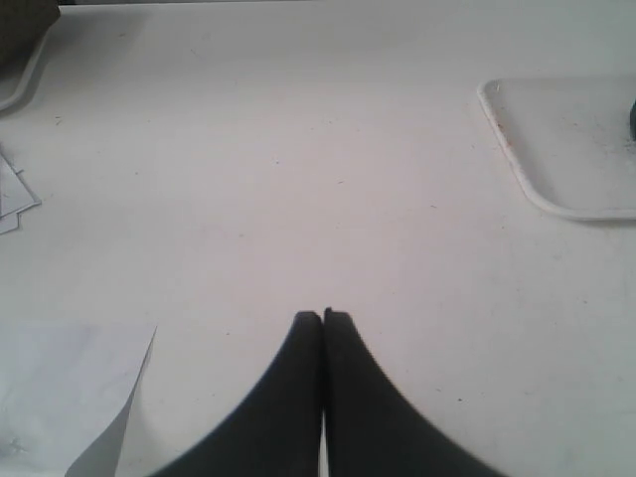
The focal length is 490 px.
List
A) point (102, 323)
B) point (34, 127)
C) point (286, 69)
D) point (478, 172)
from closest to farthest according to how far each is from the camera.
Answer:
point (102, 323)
point (478, 172)
point (34, 127)
point (286, 69)

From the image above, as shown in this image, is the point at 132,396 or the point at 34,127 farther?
the point at 34,127

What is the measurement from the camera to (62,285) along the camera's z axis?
0.308 meters

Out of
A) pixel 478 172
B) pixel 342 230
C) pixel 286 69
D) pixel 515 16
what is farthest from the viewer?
pixel 515 16

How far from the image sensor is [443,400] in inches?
9.66

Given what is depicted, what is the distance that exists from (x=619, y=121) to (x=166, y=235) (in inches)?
15.03

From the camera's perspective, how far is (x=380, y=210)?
351 mm

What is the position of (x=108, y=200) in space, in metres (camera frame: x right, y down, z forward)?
(-0.155, -0.012, 0.367)

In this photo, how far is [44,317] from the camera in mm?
290

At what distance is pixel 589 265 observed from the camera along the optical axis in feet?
1.011

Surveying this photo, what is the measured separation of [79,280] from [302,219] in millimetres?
148

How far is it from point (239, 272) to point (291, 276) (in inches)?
1.31

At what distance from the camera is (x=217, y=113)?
45.5 centimetres

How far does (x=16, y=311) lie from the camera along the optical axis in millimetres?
294

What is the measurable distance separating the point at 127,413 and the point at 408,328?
0.153 m

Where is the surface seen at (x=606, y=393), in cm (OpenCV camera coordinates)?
(14.5, 8.8, 24.7)

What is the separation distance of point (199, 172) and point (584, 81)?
36.9cm

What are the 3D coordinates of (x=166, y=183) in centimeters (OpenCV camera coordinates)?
(-11.6, -2.6, 38.1)

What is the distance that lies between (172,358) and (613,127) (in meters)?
0.390

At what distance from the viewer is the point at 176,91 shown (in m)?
0.487

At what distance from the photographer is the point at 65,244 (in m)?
0.334

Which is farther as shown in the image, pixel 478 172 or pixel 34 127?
pixel 34 127

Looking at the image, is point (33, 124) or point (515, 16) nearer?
point (33, 124)
